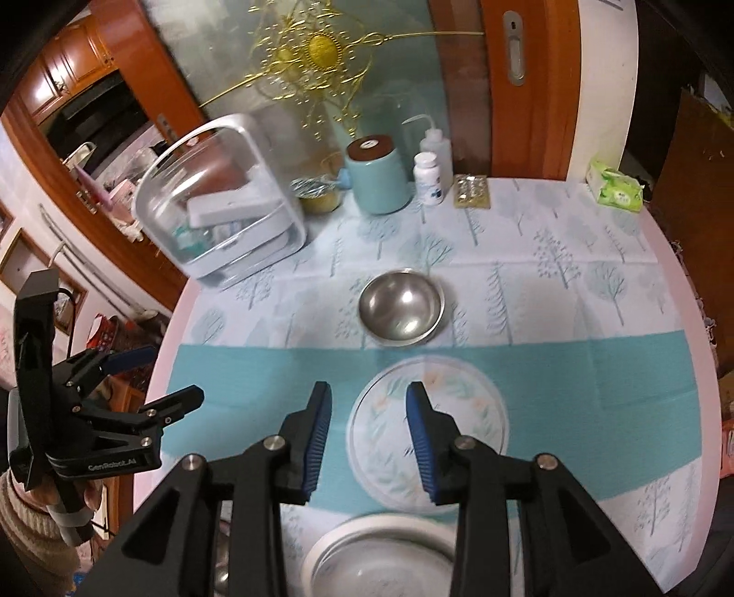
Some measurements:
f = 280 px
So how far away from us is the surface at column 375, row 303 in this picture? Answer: 377 mm.
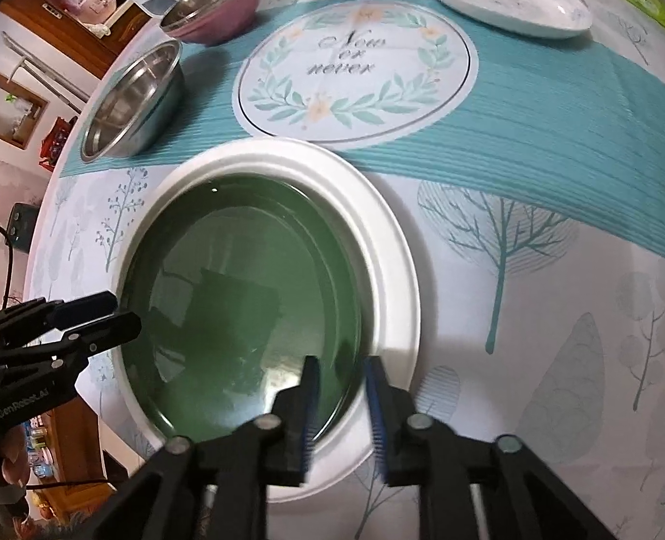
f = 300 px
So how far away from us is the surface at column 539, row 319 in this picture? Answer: 125 mm.
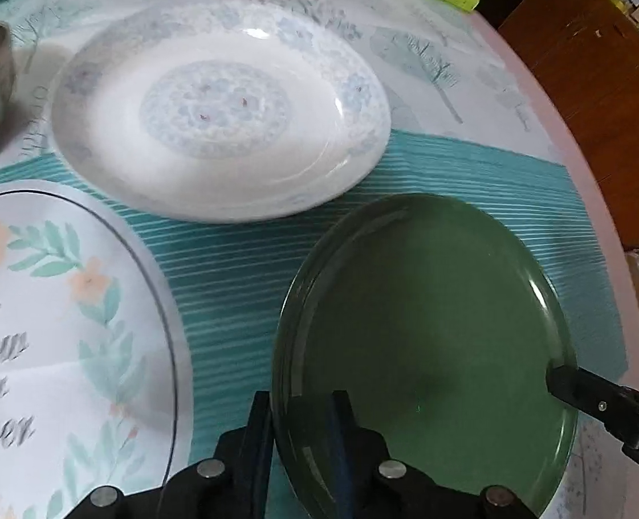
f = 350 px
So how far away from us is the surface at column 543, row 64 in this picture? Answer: 1263 mm.
